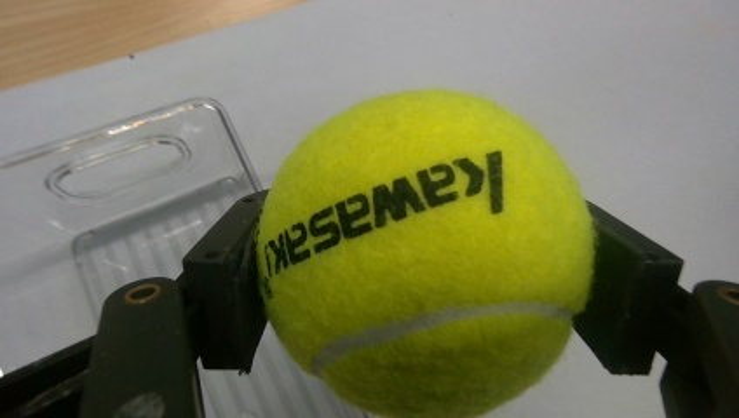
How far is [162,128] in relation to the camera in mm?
161

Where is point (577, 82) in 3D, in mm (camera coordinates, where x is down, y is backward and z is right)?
(-101, -300, 166)

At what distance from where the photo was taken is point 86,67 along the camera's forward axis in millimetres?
247

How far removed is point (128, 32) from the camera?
25.8 centimetres

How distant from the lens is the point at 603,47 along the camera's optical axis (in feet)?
1.04

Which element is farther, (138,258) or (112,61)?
(112,61)

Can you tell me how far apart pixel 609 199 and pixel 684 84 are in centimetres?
14.6

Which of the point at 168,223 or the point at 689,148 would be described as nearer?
the point at 168,223

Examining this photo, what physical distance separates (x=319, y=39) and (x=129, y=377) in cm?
27.3

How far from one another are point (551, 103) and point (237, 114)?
0.756ft

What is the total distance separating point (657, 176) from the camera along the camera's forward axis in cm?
28.1

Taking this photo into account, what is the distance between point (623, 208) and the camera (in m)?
0.27

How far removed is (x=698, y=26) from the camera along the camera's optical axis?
34.1cm

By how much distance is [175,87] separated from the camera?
249mm

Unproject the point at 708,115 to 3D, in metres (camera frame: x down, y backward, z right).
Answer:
(-0.077, -0.309, 0.279)

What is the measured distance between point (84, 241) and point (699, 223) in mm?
401

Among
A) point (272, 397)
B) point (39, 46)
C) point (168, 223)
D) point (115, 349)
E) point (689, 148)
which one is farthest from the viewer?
point (689, 148)

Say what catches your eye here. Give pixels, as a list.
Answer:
- ball (419, 253)
